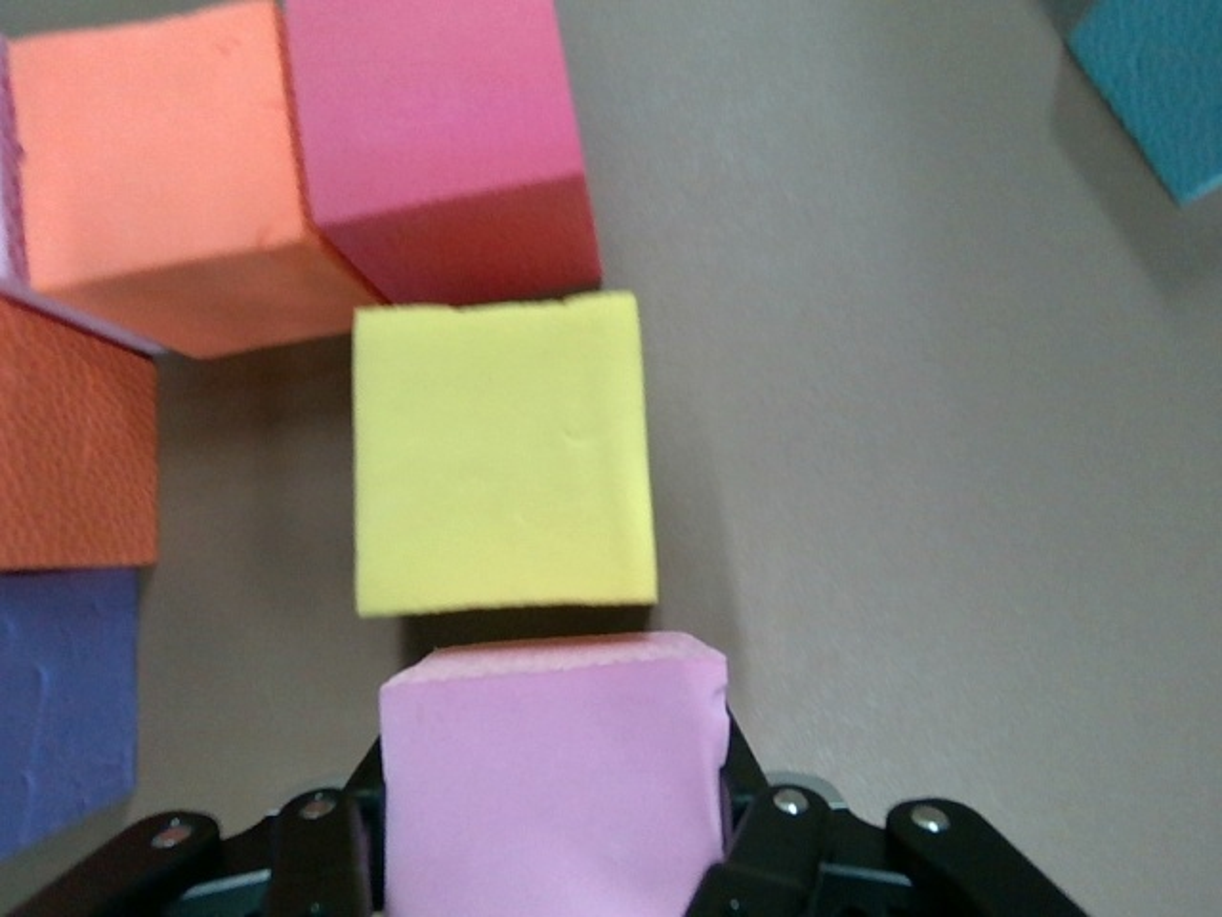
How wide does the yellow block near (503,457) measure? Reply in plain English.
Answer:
I'd estimate 2.3 inches.
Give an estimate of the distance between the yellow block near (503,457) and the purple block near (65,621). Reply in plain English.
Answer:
The distance is about 5.0 inches.
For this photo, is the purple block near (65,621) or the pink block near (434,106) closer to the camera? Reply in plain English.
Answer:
That would be the pink block.
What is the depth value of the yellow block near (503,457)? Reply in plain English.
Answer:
Approximately 5.8 inches.
